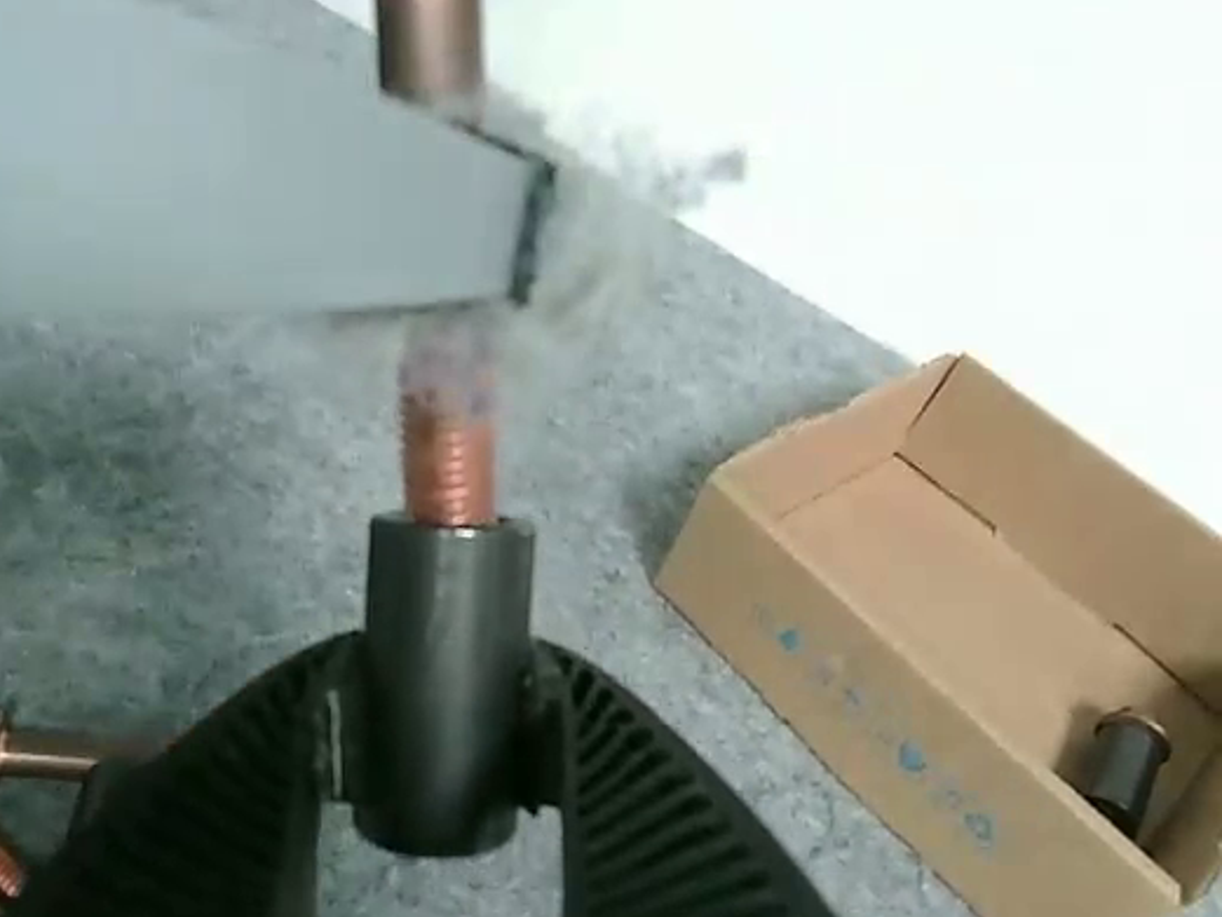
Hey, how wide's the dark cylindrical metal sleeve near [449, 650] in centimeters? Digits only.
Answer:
2
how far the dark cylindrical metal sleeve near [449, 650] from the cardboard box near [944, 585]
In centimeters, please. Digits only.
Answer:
30
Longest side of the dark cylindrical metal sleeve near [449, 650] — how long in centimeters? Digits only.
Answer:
4
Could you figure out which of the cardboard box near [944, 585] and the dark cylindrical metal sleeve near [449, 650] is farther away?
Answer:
cardboard box
